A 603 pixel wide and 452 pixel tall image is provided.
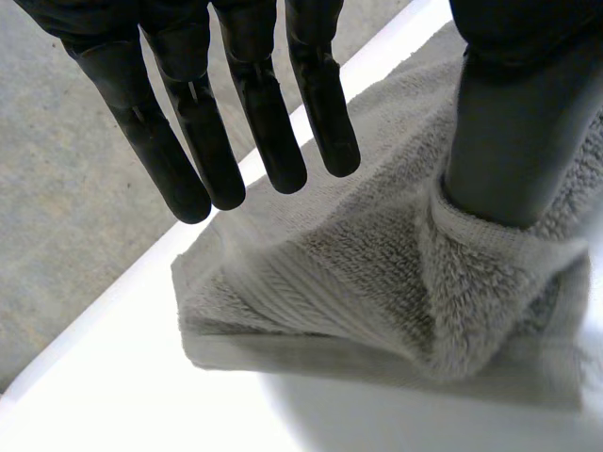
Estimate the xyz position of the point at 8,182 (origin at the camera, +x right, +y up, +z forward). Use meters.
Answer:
(-0.438, 0.070, 0.545)

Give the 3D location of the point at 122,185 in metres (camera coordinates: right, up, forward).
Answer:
(-0.301, 0.072, 0.618)

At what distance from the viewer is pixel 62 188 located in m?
0.578

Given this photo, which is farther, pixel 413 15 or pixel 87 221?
pixel 413 15

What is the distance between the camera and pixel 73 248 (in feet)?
1.948

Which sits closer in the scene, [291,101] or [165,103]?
[165,103]

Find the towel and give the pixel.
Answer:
(377, 273)

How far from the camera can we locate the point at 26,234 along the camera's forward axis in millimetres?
563

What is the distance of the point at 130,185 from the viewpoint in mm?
623

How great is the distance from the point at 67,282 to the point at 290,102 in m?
0.516

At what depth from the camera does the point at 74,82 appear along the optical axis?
56.9cm

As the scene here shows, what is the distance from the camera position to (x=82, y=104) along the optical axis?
0.578m

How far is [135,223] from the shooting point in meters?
0.633

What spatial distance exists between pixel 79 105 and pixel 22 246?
235mm

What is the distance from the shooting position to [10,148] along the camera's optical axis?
54.2 centimetres

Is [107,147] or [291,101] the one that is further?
[291,101]

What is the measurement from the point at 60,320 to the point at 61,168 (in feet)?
0.809
